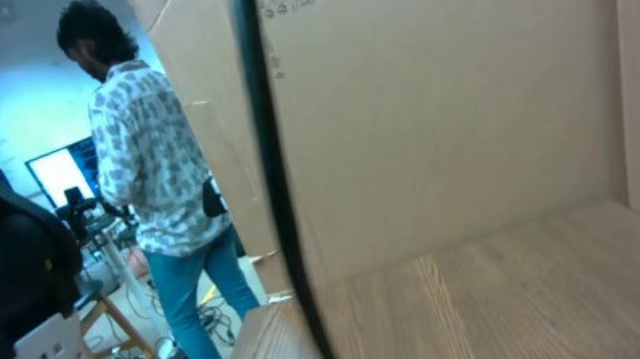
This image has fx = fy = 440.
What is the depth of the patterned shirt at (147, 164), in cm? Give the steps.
Real size ≈ 69.6 cm
Endpoints: (108, 74), (186, 254)
Size in pixels = √((186 − 108)² + (254 − 74)²) = 196 px
Depth = focal length × real size ÷ size in pixels = 440 × 69.6 ÷ 196 = 156.2 cm
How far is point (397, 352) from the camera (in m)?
0.675
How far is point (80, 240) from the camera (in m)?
2.221
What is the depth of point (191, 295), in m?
1.853
